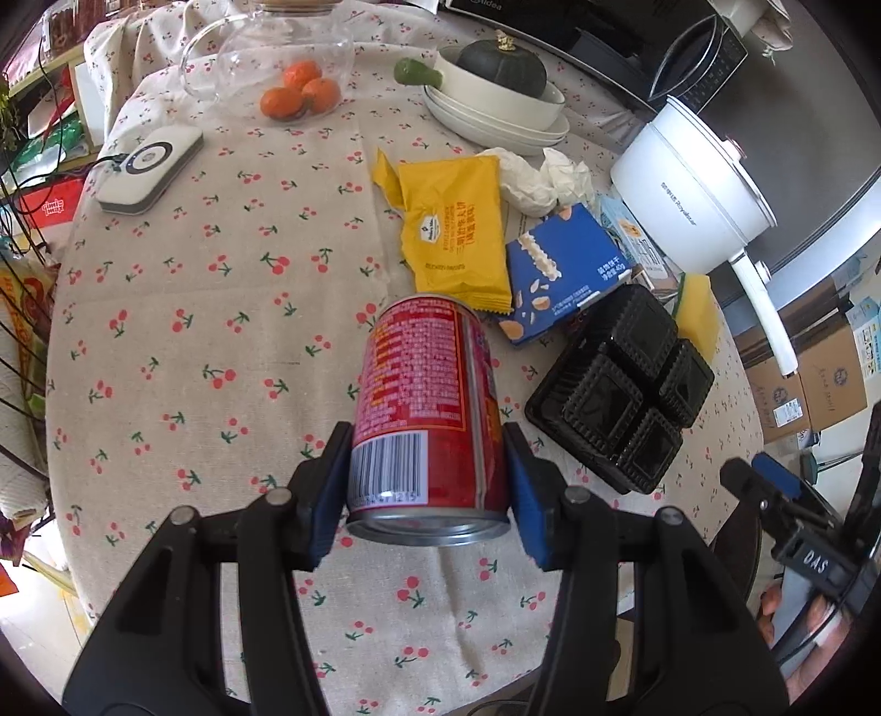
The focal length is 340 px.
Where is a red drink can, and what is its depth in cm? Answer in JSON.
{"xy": [430, 408], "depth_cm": 9.3}
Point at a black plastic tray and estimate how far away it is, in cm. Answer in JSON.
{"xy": [623, 386], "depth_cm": 17.0}
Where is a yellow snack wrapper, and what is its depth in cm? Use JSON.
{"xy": [455, 232], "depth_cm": 21.1}
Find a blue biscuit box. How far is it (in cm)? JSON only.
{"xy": [562, 270], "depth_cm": 19.0}
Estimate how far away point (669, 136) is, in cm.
27.3
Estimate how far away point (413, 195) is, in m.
0.22
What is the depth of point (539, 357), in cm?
22.2
